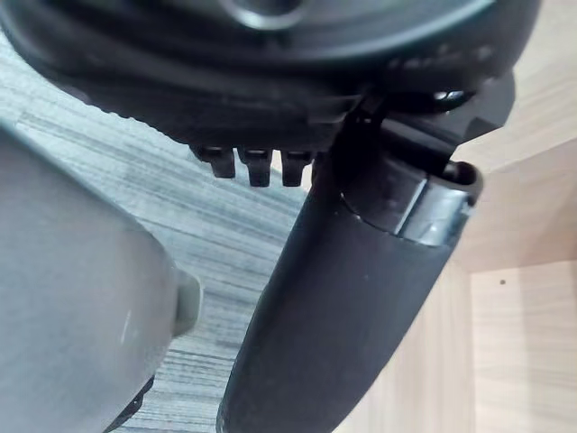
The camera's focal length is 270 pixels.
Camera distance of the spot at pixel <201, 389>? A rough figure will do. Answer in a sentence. The spot at pixel <201, 389> lies at roughly 432 millimetres from the camera.
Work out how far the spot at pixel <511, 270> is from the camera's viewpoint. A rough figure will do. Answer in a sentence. The camera depth at the spot at pixel <511, 270> is 623 millimetres.
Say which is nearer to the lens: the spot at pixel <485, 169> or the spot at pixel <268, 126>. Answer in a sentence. Weighing the spot at pixel <485, 169> against the spot at pixel <268, 126> for camera distance, the nearer is the spot at pixel <268, 126>.
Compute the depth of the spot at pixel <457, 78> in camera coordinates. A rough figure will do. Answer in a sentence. From the lens, the spot at pixel <457, 78> is about 43 millimetres away.
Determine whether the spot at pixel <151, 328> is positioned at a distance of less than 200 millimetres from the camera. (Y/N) Y.
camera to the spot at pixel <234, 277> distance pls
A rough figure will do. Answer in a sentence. The spot at pixel <234, 277> appears at a camera distance of 499 millimetres.
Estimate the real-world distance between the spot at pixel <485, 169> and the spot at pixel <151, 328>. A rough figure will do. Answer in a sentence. The straight-line distance between the spot at pixel <485, 169> and the spot at pixel <151, 328> is 410 millimetres.
